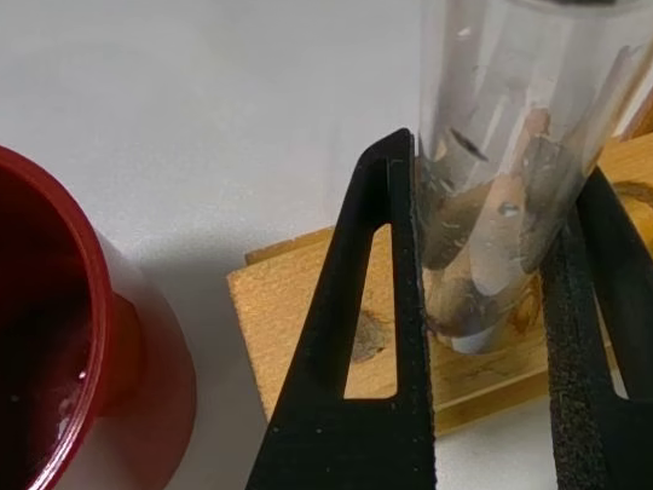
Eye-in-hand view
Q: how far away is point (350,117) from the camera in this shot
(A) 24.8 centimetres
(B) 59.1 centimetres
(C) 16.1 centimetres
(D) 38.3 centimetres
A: (A) 24.8 centimetres
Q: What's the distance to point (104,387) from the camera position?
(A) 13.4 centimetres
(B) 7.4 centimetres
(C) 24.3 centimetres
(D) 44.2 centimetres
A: (A) 13.4 centimetres
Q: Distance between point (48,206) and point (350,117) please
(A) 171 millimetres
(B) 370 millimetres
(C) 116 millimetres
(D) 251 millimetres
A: (C) 116 millimetres
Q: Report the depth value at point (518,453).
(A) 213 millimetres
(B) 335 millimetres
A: (A) 213 millimetres
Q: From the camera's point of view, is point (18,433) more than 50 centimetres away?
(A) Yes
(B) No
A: (B) No
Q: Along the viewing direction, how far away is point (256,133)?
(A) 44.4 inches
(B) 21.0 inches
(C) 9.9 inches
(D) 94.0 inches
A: (C) 9.9 inches
